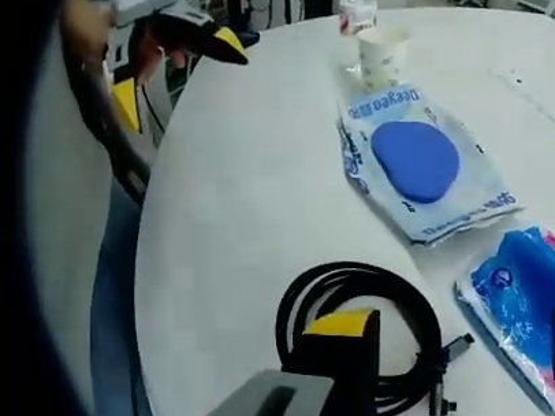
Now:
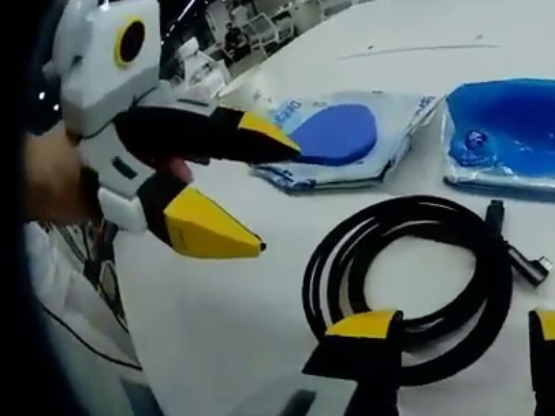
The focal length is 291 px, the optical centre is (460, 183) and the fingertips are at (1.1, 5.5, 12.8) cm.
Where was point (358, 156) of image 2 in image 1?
[415, 201]
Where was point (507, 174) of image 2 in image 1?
[499, 329]
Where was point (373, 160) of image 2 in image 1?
[422, 219]
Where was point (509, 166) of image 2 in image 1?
[505, 324]
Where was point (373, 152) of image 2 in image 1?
[428, 209]
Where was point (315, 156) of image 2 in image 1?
[386, 165]
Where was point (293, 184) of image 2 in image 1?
[355, 175]
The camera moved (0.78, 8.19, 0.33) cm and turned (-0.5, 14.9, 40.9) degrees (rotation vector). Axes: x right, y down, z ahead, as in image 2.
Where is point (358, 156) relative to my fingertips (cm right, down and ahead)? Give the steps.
Match in image 1: (415, 201)
Lens distortion: small
Corrected for the turn = (415, 201) rotated by (0.5, -14.9, -40.9) degrees = (364, 254)
Disparity in y = 254 - 156 = 98 px
Pixels from centre = 254 - 183 = 71 px
Depth = (focal length * move down - pixels from centre * move ahead) / disparity = (291 * 8.19 - 71 * 0.33) / 98 = (2383.29 - 23.43) / 98 = 2359.86 / 98 = 24.1 cm
Right of the camera ≈ -8.8 cm
Down from the camera ≈ -2.4 cm
Offset = (right, down, depth) - fingertips = (-8.8, -2.4, 24.1) - (1.1, 5.5, 12.8) = (-9.9, -7.9, 11.3) cm
Between the fingers? no
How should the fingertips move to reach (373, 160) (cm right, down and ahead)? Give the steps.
Match in image 1: (422, 219)
Lens distortion: small
Corrected for the turn = (422, 219) rotated by (0.5, -14.9, -40.9) degrees = (382, 262)
Disparity in y = 262 - 160 = 102 px
Pixels from centre = 262 - 183 = 79 px
Depth = (focal length * move down - pixels from centre * move ahead) / disparity = (291 * 8.19 - 79 * 0.33) / 102 = (2383.29 - 26.07) / 102 = 2357.22 / 102 = 23.1 cm
Right of the camera ≈ -7.1 cm
Down from the camera ≈ -1.9 cm
Offset = (right, down, depth) - fingertips = (-7.1, -1.9, 23.1) - (1.1, 5.5, 12.8) = (-8.2, -7.4, 10.3) cm
Between the fingers? no
